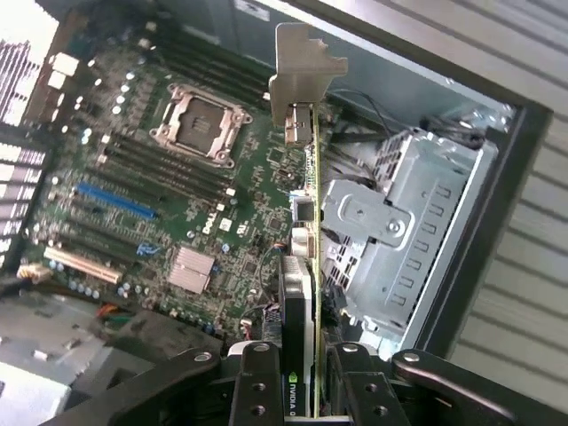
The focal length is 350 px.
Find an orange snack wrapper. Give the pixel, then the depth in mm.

I don't see any orange snack wrapper in this image.

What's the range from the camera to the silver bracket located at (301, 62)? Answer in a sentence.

The depth at the silver bracket located at (301, 62) is 128 mm.

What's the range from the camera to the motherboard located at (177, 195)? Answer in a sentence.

The picture puts the motherboard located at (177, 195) at a depth of 403 mm.

